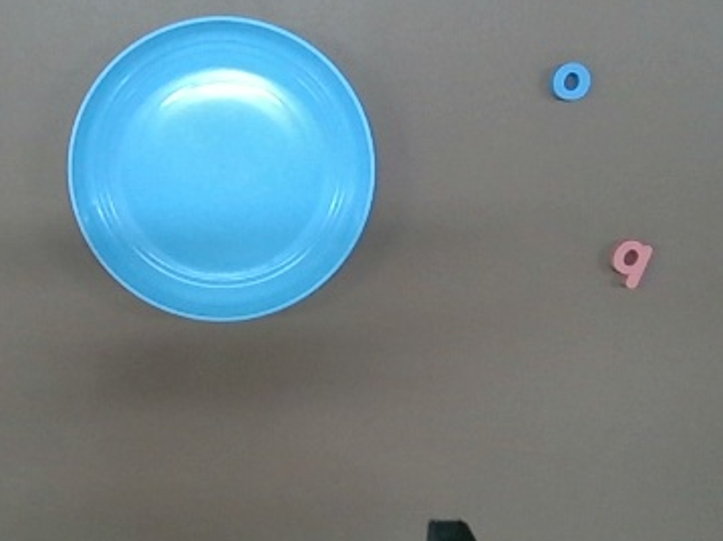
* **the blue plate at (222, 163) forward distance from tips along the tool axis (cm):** 36
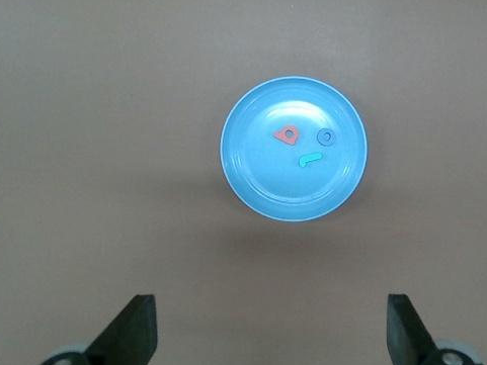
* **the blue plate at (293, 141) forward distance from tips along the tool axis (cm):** 38
